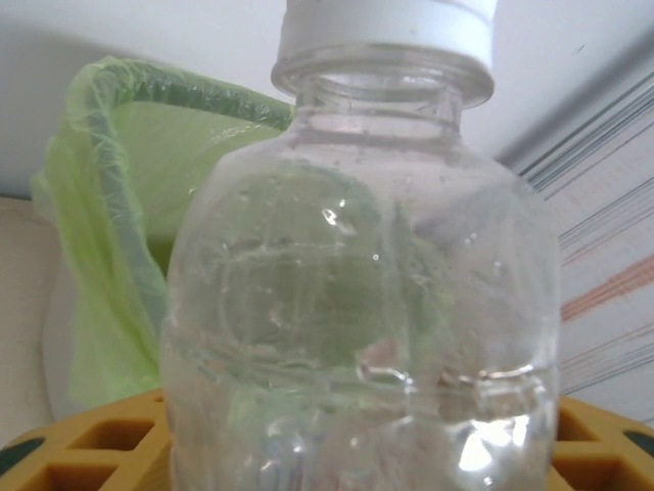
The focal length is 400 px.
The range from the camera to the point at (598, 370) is 0.67 metres.
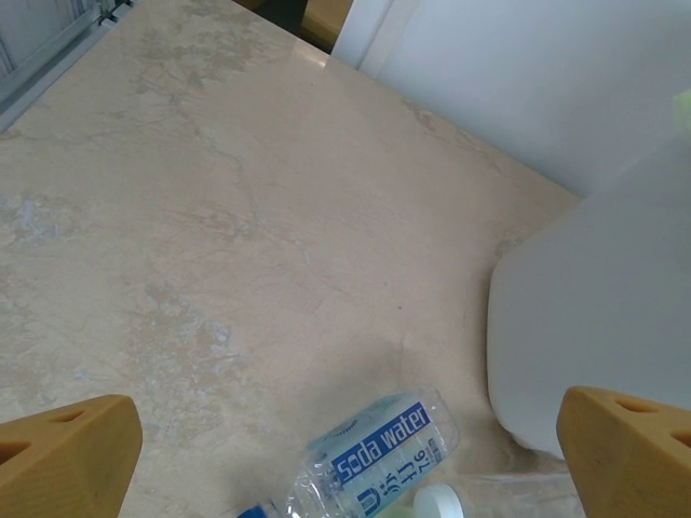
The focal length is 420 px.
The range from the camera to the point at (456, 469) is 0.35 metres.
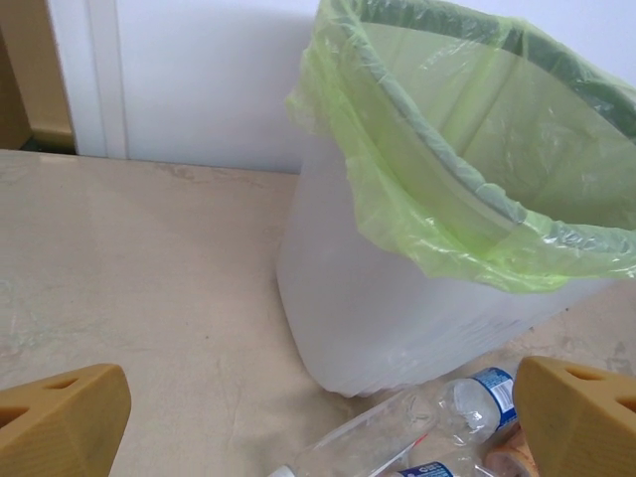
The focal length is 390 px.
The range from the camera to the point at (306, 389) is 0.40 metres.
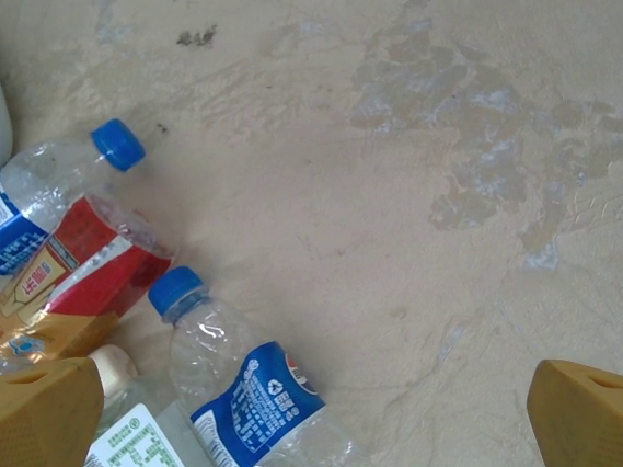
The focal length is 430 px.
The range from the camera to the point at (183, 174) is 0.29 metres.
